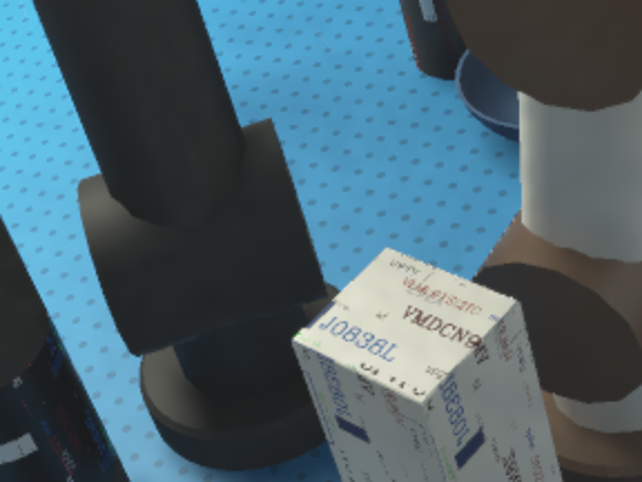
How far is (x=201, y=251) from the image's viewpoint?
0.887 m

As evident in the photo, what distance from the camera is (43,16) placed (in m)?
0.834

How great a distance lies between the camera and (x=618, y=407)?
870 millimetres

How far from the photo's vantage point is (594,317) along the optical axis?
79.7 centimetres

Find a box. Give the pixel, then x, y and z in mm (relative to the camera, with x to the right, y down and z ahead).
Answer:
(438, 422), at (49, 76, 688)

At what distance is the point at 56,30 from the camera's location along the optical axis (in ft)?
2.722

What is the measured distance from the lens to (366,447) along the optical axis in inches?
29.12

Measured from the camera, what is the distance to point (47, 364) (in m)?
0.866

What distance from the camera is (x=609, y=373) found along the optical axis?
2.694 feet
